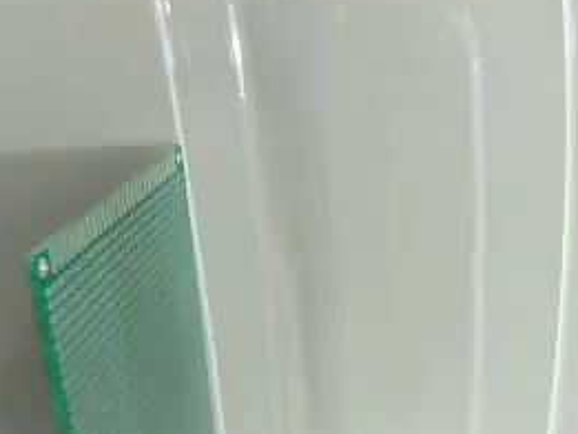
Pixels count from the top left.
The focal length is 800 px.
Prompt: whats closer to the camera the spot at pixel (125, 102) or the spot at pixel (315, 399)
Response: The spot at pixel (125, 102)

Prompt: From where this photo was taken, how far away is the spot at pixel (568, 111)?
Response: About 15.3 cm

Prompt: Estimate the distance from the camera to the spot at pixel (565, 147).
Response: About 15.5 cm

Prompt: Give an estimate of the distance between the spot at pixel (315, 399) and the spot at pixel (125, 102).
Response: About 11.3 cm

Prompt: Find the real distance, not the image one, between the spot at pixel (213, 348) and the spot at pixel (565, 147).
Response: About 11.5 cm

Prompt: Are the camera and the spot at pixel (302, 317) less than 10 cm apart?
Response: No

